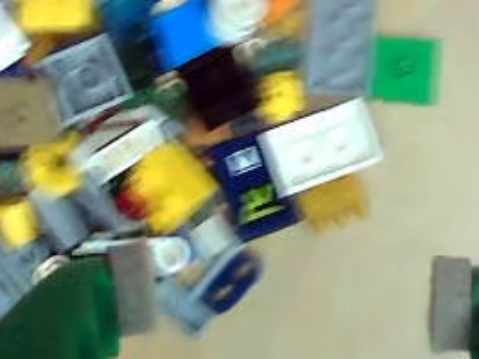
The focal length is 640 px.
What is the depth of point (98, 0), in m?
0.18
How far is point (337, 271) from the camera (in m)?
0.18
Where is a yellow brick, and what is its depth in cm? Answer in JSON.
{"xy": [171, 182], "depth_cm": 17.6}
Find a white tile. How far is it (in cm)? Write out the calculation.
Location: (319, 150)
Opposite edges: (310, 115), (333, 178)
Size in the image = √((333 − 310)² + (178 − 115)²) = 67 px
True size ≈ 1.9 cm
Distance = focal length × true size / size in the image = 640 × 1.9 / 67 = 18.1 cm
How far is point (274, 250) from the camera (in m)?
0.18
